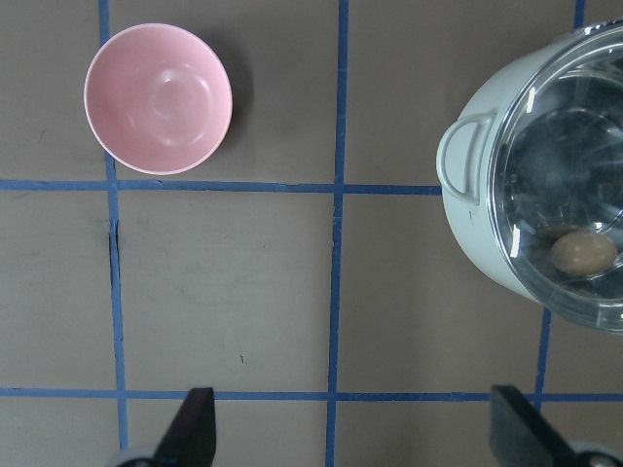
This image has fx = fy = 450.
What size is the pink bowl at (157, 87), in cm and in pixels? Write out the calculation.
Physical span ≈ 13.3 cm
Opposite edges: (104, 45), (211, 152)
Span in pixels = √((211 - 104)² + (152 - 45)²) = 151 px
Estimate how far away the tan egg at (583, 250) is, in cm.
45.0
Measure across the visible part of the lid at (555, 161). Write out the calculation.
Physical span ≈ 19.9 cm
Opposite edges: (555, 57), (555, 310)
Span in pixels = 310 - 57 = 253 px
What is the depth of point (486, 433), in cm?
52.8
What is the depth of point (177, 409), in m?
0.52
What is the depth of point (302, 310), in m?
0.50
